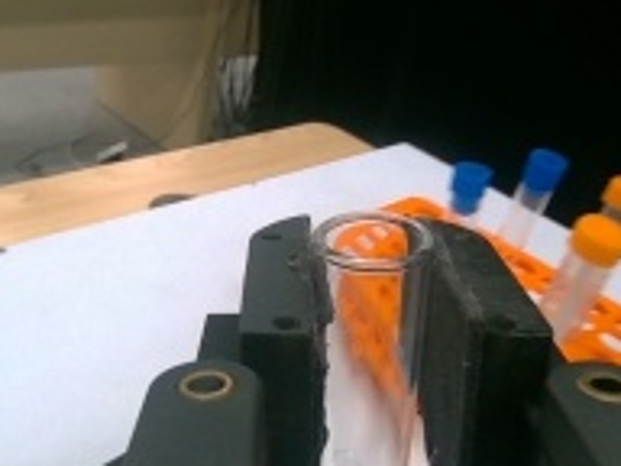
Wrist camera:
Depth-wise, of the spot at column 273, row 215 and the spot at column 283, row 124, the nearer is the spot at column 273, row 215.
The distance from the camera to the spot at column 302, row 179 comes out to 0.565 metres.
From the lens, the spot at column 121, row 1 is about 1.687 metres away.
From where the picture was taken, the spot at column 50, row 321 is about 0.357 metres away.
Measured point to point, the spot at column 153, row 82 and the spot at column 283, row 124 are 0.514 metres apart.
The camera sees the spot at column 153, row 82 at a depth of 1.900 metres.
